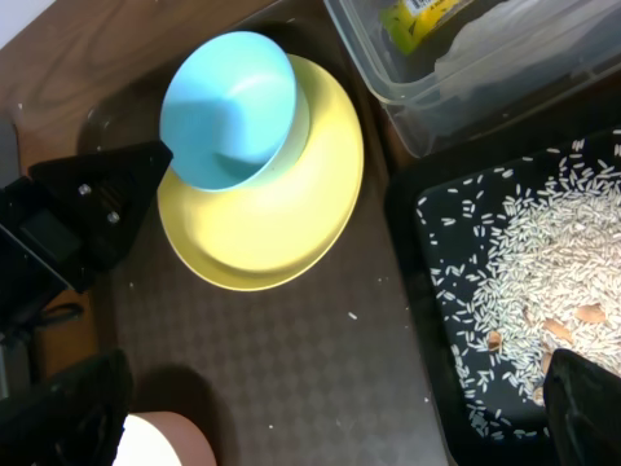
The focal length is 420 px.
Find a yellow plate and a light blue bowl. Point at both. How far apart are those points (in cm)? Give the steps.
Yellow plate: pixel (251, 234), depth ≈ 33.2 cm
Light blue bowl: pixel (234, 110), depth ≈ 34.9 cm
Offset in the image plane ≈ 10.5 cm
Depth offset = 34.9 - 33.2 = 1.7 cm
Total distance = √(offset in the image plane² + depth offset²) = √(10.5² + 1.7²) = 10.6 cm
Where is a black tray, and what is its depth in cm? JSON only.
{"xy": [541, 133], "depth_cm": 25.8}
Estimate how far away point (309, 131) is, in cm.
31.8
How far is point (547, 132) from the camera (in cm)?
25.6
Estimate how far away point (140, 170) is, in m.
0.252
